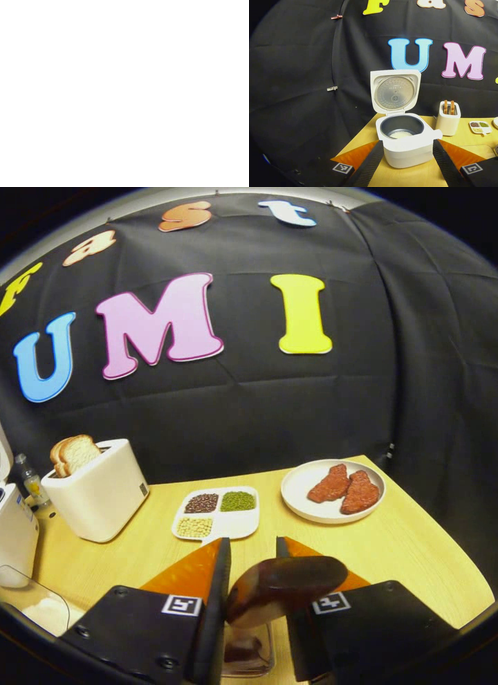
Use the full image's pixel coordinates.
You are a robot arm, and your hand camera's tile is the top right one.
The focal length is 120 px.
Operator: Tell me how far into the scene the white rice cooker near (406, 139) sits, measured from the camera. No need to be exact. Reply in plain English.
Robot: Estimated at 36 centimeters.
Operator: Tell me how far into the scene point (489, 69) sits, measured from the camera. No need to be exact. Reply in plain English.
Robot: Estimated at 51 centimeters.
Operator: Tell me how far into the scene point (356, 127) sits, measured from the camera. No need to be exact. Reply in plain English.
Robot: Estimated at 114 centimeters.
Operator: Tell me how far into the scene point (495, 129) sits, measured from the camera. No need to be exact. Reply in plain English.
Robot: Estimated at 40 centimeters.
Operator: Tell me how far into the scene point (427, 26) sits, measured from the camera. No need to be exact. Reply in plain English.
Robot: Estimated at 63 centimeters.
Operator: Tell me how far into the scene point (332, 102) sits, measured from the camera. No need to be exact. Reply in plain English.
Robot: Estimated at 100 centimeters.
